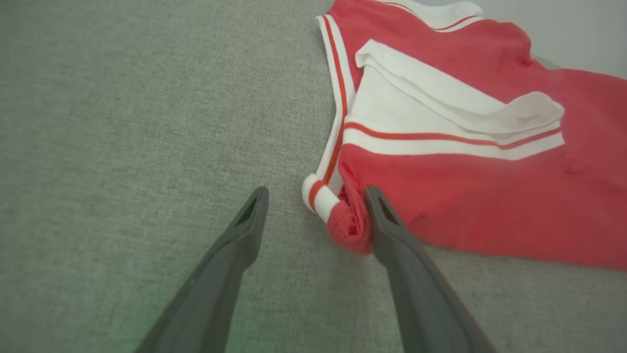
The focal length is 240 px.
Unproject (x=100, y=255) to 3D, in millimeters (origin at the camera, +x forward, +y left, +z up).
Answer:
(90, 83, -27)

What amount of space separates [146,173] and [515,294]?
195 millimetres

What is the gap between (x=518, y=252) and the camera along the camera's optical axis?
131mm

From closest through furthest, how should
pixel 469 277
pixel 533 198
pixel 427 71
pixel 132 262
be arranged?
pixel 132 262 < pixel 469 277 < pixel 533 198 < pixel 427 71

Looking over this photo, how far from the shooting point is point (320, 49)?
6.38 inches

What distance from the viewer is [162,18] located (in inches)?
5.65

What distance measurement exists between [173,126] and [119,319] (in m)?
0.085

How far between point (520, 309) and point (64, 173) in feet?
0.755

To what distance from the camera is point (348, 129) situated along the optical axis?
0.129 meters

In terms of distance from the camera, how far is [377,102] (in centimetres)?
14.5

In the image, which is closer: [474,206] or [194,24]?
[474,206]

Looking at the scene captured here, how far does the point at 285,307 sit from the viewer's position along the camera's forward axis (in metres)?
0.097

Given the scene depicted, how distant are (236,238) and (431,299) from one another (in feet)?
0.196

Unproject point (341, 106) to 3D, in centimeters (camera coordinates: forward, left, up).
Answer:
(14.0, -1.7, 4.8)

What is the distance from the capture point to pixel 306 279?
0.102m

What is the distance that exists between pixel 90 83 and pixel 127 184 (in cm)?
6.2

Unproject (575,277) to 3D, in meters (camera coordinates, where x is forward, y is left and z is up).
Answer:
(0.137, -0.163, -0.056)

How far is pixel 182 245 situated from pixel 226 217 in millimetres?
20

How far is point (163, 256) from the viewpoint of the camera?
0.094 metres

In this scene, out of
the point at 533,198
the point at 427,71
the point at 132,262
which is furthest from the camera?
the point at 427,71

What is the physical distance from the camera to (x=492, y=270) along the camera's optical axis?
0.409ft

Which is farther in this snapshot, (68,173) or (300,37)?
(300,37)

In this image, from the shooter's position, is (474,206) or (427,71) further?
(427,71)
